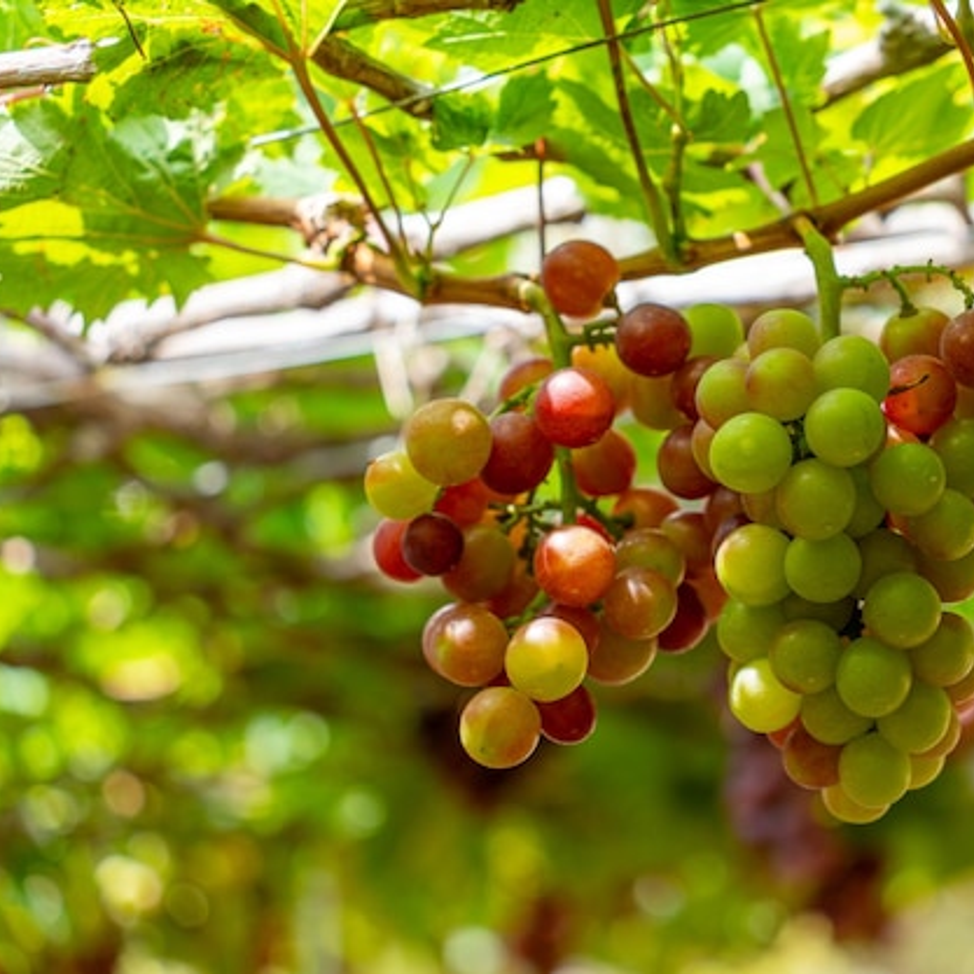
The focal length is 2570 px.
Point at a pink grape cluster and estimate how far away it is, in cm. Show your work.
Pixel: (538, 540)
Edges: (515, 764), (585, 241)
Apparent size = sqrt((585 - 515)^2 + (764 - 241)^2) = 528 px
True size: about 14.4 cm
Distance = focal length * true size / apparent size = 2570 * 14.4 / 528 = 70.1 cm
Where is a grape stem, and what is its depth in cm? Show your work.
Pixel: (559, 363)
Edges: (540, 286), (573, 519)
Apparent size = sqrt((573 - 540)^2 + (519 - 286)^2) = 235 px
True size: about 6.8 cm
Distance = focal length * true size / apparent size = 2570 * 6.8 / 235 = 74.4 cm
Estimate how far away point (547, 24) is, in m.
0.757
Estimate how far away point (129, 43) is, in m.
0.731
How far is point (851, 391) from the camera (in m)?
0.639
